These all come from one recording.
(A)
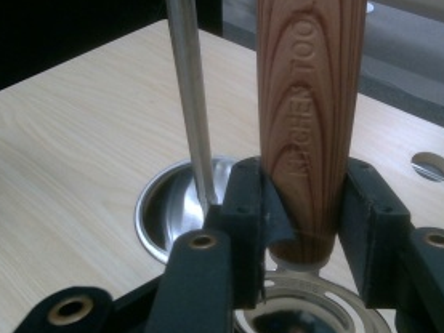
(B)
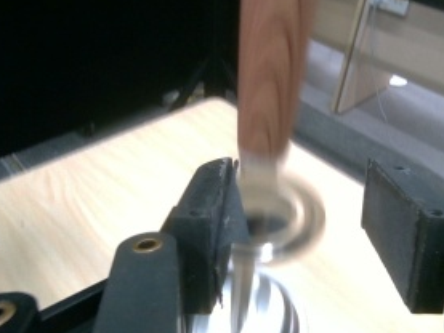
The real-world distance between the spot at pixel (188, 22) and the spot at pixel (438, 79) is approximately 97.0 cm.
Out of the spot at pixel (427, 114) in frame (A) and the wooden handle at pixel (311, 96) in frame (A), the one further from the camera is the spot at pixel (427, 114) in frame (A).
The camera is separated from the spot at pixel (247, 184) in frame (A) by 8.8 cm.
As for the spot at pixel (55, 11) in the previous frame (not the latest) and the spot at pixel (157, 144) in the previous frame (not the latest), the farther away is the spot at pixel (55, 11) in the previous frame (not the latest).
